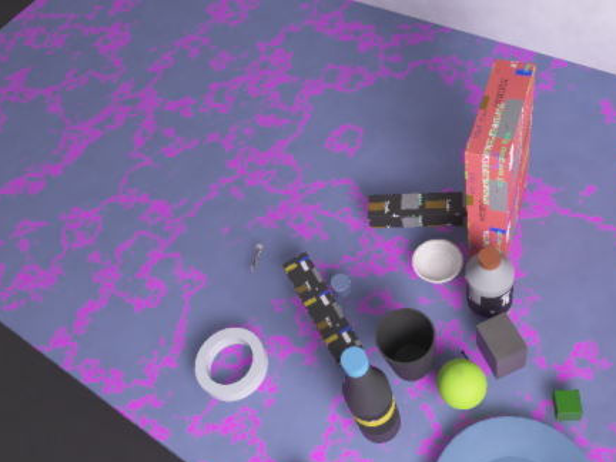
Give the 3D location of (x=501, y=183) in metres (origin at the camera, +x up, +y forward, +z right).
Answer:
(0.063, 0.861, 0.253)

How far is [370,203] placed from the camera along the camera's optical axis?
112.4 centimetres

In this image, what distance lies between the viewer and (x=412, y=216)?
1.094m

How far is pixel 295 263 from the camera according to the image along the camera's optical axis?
3.592ft

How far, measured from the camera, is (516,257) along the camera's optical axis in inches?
41.32

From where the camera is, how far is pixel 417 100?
4.188ft

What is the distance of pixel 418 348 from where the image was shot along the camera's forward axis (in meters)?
1.001

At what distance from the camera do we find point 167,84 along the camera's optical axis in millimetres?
1457

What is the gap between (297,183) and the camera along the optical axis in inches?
48.39

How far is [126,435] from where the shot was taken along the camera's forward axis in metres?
1.981

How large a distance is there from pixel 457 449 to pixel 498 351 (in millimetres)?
141

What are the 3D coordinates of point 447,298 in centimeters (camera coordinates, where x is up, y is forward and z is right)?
(-10.5, 103.8, 21.7)

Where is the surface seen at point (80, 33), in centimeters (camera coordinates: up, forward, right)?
(48.1, 163.0, -55.2)
